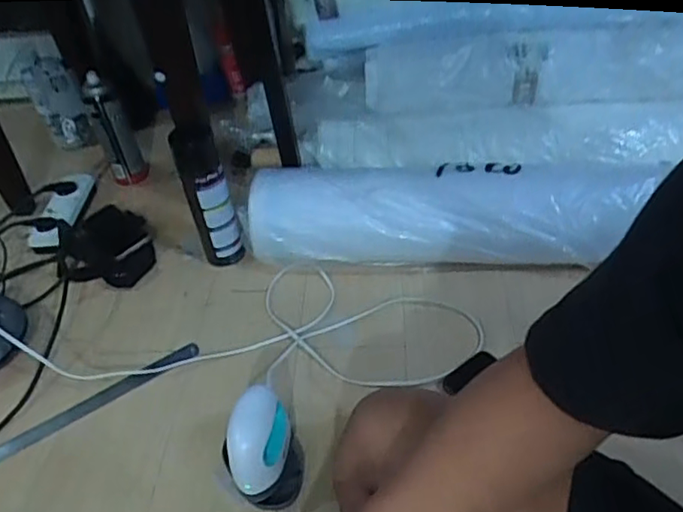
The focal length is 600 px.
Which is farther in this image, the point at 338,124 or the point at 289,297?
the point at 338,124

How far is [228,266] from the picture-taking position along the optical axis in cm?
97.2

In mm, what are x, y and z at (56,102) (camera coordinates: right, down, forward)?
(-579, -312, 1213)

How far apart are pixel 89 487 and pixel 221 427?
0.172 meters

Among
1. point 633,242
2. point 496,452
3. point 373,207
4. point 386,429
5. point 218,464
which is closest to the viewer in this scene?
point 633,242

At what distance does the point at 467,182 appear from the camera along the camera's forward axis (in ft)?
2.884

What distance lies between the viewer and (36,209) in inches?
44.37

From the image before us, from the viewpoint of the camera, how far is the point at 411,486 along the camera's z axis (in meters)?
0.462

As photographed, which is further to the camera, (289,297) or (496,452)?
(289,297)

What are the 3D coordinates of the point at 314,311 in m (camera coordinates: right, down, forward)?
(-0.041, 0.086, 0.913)

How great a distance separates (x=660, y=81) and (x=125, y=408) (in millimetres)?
933

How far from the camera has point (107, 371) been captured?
0.844 m

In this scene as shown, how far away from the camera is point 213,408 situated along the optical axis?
0.793m

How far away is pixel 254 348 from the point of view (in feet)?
2.770

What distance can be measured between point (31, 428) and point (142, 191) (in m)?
0.520

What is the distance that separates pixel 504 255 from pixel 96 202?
783 millimetres

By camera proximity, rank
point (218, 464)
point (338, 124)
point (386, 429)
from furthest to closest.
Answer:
point (338, 124), point (218, 464), point (386, 429)

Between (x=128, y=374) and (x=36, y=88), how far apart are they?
2.361ft

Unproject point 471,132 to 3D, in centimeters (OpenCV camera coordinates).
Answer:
(21.1, -20.1, 97.1)

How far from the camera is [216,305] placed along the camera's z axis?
0.902 meters

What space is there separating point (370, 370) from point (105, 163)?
2.189ft

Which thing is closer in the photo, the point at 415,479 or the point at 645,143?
the point at 415,479

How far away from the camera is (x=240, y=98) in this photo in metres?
1.463
